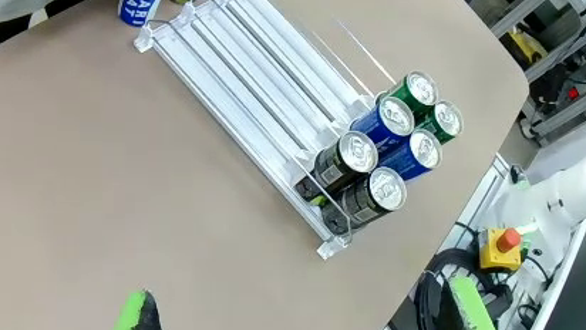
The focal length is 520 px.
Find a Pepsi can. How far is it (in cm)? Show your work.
Position in the image: (386, 124)
Edges: (371, 138), (406, 104)
Apparent span = √((406 − 371)² + (138 − 104)²) = 49 px
True span ≈ 6.0 cm
Distance = focal length × true span / apparent span = 520 × 6.0 / 49 = 63.7 cm
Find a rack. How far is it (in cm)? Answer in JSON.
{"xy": [272, 87], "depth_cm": 71.8}
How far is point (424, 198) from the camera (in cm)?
76.3
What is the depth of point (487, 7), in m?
2.738
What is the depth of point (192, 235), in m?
0.593
